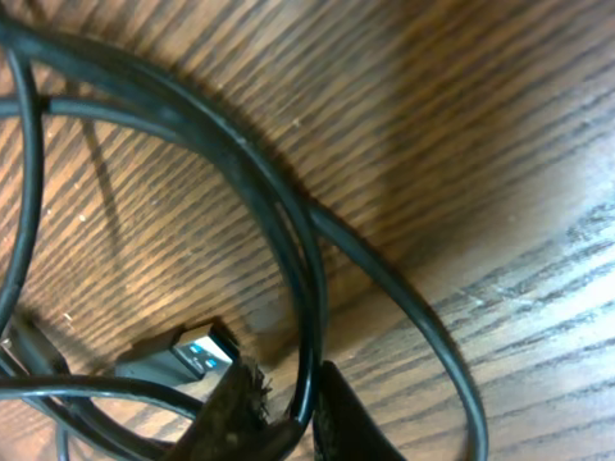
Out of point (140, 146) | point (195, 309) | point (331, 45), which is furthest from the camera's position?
point (195, 309)

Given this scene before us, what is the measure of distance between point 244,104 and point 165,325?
0.069 meters

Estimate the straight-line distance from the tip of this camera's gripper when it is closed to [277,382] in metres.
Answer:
0.020

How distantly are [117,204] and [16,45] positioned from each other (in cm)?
3.7

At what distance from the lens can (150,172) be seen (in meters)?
0.089

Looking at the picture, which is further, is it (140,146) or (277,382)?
(277,382)

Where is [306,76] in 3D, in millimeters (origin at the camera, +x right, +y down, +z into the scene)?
(0, -26, 70)

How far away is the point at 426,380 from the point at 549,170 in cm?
5.5

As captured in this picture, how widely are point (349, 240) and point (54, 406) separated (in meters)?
0.119

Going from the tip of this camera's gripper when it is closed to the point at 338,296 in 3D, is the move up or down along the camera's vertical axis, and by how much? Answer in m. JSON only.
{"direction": "up", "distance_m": 0.020}

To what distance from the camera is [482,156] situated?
6.9 cm

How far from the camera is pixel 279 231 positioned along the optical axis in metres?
0.084

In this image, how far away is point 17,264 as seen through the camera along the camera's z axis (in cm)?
10.3

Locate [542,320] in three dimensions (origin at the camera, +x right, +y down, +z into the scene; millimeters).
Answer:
(45, 17, 81)

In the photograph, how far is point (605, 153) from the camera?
6.4cm

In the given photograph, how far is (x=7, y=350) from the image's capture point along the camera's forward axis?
13.2 centimetres

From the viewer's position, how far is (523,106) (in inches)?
2.50

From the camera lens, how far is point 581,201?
0.224ft

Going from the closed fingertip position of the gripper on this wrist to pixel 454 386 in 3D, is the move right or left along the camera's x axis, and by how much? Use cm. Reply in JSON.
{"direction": "right", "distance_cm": 3.7}

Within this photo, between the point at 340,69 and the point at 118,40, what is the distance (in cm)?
4.2

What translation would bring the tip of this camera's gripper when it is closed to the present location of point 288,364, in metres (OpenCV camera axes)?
(-0.002, 0.000, 0.013)

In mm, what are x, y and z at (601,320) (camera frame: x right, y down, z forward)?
(54, 17, 78)

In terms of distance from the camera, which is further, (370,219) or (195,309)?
(195,309)

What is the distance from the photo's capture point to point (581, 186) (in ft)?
0.220

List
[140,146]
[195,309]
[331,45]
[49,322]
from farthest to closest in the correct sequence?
[49,322] → [195,309] → [140,146] → [331,45]

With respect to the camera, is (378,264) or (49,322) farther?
(49,322)
